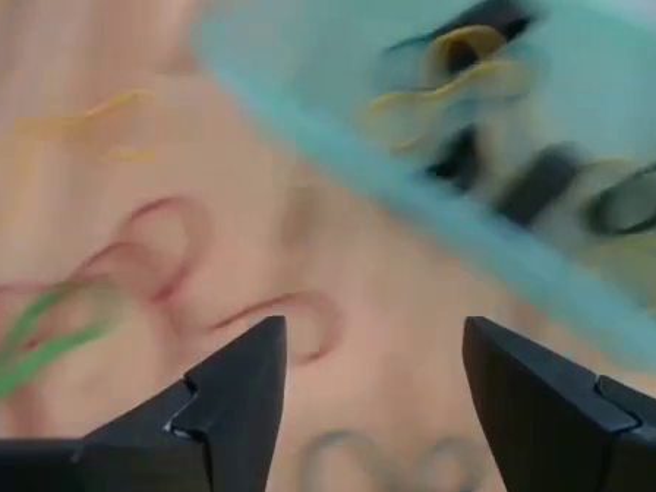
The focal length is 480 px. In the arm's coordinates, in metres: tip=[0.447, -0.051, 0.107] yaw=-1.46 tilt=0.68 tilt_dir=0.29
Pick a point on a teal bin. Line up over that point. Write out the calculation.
Teal bin: at (637, 97)
Spot straight below the gripper: (397, 378)
Gap right in the picture ≈ 0.126 m
Gap up in the picture ≈ 0.139 m
Picture right, in the arm's axes = (cos(yaw), sin(yaw)) = (cos(-1.46), sin(-1.46)) = (0.111, -0.994)
Picture up, in the arm's axes = (-sin(yaw), cos(yaw)) = (0.994, 0.111)
Move = gap right × picture right + gap up × picture up = 0.126 × (0.111, -0.994) + 0.139 × (0.994, 0.111) = (0.152, -0.110) m
Target = tip + move = (0.447, -0.051) + (0.152, -0.110) = (0.599, -0.161) m
Distance to move = √(0.152² + (-0.110)²) = 0.188 m
Lined up before moving (within 0.02 m)? 0.188 ≥ 0.02, so no
